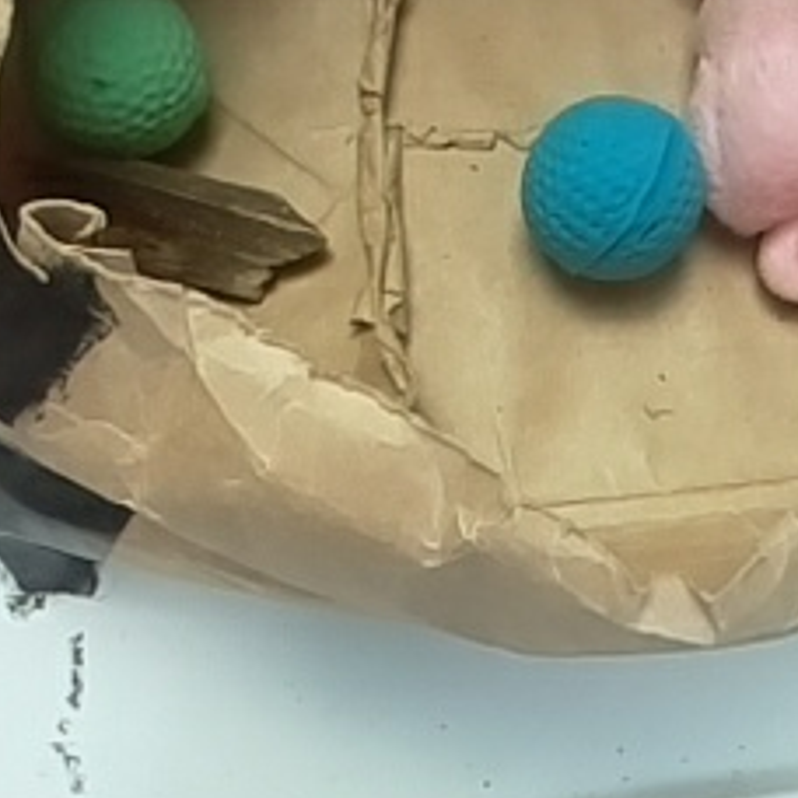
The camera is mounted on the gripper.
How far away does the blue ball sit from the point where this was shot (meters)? About 0.243 m
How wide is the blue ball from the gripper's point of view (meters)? About 0.039 m
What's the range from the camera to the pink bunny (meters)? About 0.244 m
